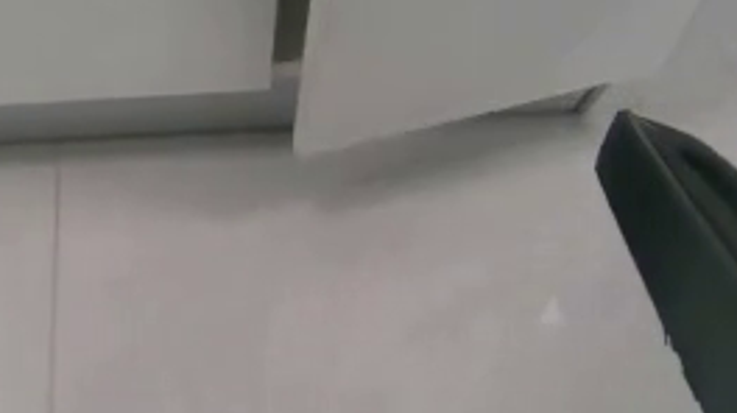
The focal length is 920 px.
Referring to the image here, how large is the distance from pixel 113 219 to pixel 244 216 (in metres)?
0.125

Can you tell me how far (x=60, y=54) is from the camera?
2.453 ft

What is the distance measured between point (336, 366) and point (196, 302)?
13.5 cm

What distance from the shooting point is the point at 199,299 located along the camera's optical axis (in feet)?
2.656

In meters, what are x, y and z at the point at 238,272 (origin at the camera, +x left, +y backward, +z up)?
(0.120, -0.833, -0.060)

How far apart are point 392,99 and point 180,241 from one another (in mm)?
238

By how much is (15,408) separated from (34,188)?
23.1 cm

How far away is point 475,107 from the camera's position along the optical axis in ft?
2.956

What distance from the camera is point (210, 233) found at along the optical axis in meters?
0.854

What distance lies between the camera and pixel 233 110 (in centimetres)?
91.4

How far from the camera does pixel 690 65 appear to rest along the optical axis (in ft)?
3.633

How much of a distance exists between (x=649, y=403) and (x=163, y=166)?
19.14 inches

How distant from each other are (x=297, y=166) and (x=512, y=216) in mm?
214

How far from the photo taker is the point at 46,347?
0.754 metres

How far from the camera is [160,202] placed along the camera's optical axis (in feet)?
2.846

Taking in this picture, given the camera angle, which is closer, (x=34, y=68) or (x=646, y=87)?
(x=34, y=68)

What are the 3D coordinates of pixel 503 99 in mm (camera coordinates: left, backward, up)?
(-123, -901, 102)

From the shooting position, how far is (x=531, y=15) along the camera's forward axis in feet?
2.715

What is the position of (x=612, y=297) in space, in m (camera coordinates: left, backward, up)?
(-0.216, -0.887, -0.082)
